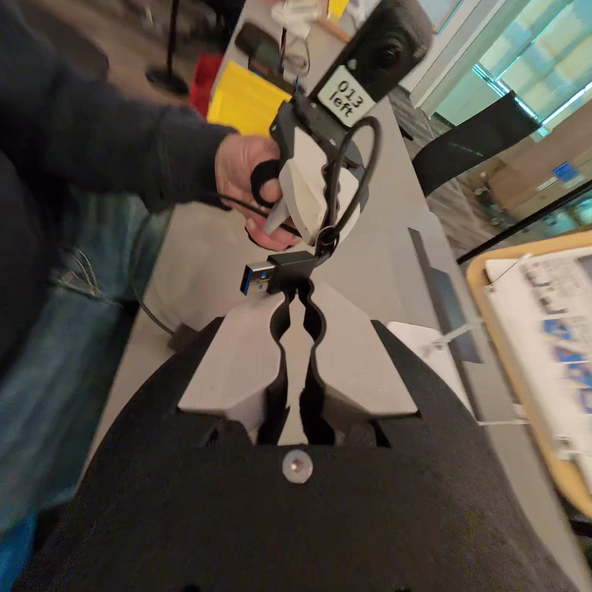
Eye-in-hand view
which of point (87,234) and point (565,174) does the camera see from farther away
A. point (565,174) B. point (87,234)
=> A
which of point (517,179) and point (248,418) does the camera see from farther away
A. point (517,179) B. point (248,418)
=> A
which of point (372,367) and point (265,562) does the camera see from farther away
A. point (372,367) B. point (265,562)
=> A
how far apart point (248,418) and point (517,179)
A. 749.5 cm B. 431.7 cm
=> B
Estimate how far from the lens point (179,391) is.
A. 4.6 cm B. 6.8 cm
=> B
